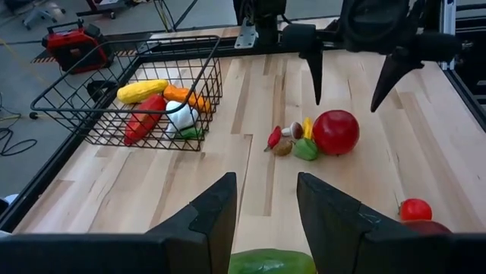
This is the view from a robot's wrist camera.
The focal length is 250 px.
**Question:** What planar move lines the claw up with the green pepper seen at [271, 261], no forward motion? Round it.
**Answer:** The move is 2 cm to the right and 16 cm down.

**Question:** How much does the wrist need to advance for the fingertips to be even with the green pepper seen at [271, 261]? Round it.
**Answer:** Roughly 11 cm.

